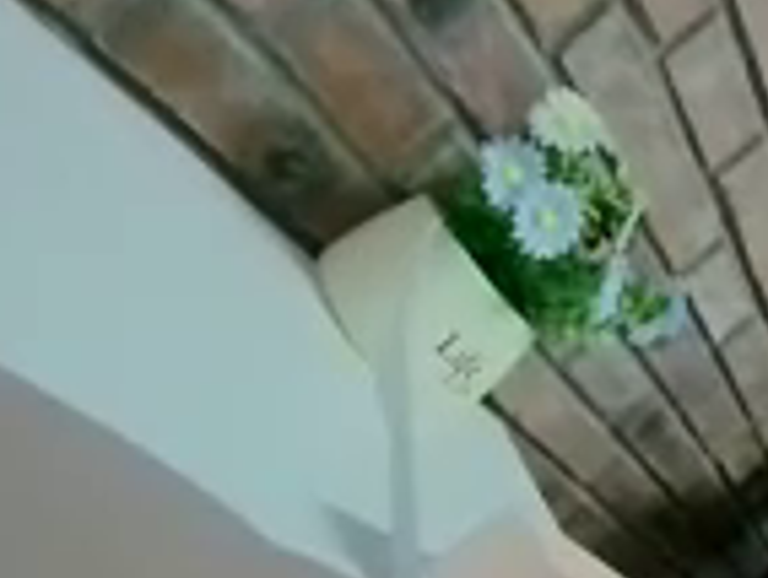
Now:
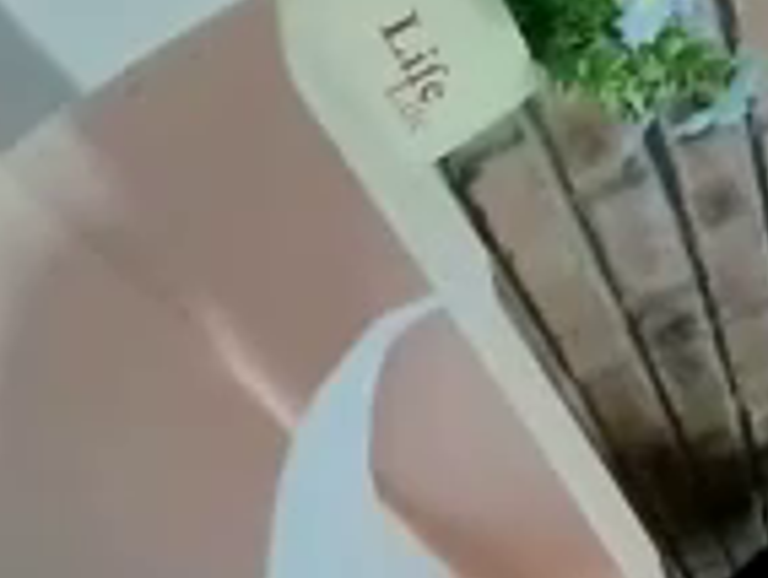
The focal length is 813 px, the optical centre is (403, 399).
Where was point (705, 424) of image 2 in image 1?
[690, 481]
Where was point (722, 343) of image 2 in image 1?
[688, 422]
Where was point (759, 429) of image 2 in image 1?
[734, 471]
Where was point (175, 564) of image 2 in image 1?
out of view
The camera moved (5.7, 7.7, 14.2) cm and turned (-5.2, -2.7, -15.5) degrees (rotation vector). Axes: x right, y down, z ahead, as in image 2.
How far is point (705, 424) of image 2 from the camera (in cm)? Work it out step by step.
Match in image 1: (690, 481)
Lens distortion: too large to triangulate
Estimated depth ≈ 70.9 cm
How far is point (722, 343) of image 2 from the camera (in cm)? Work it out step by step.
Match in image 1: (688, 422)
Lens distortion: too large to triangulate
Estimated depth ≈ 61.5 cm
